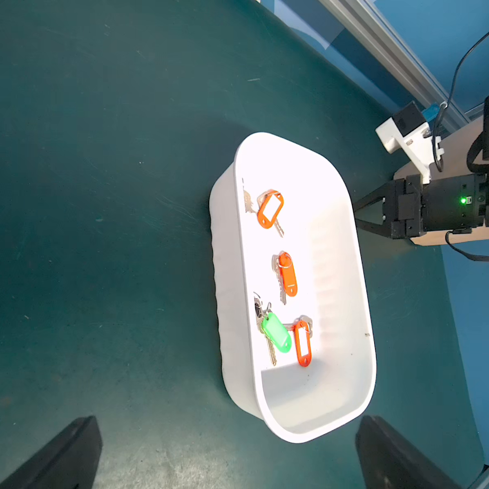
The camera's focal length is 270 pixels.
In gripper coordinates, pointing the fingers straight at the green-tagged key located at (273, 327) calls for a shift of 4 cm to the right and 10 cm down.
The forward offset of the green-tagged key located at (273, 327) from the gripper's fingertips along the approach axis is 16 cm.
